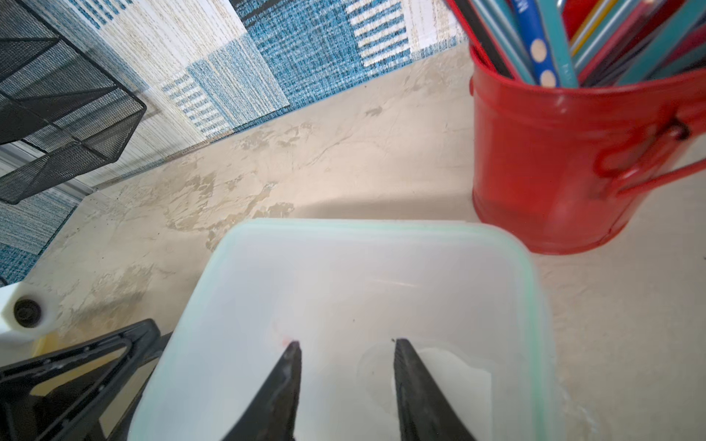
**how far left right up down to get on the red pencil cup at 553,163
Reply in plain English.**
88 millimetres right and 60 millimetres up, roughly.

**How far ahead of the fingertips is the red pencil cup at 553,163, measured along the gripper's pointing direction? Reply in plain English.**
45 millimetres forward.

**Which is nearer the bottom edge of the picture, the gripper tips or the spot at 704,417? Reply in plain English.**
The spot at 704,417 is closer to the bottom edge than the gripper tips.

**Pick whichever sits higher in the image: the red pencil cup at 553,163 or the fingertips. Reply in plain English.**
The red pencil cup at 553,163 is higher in the image.

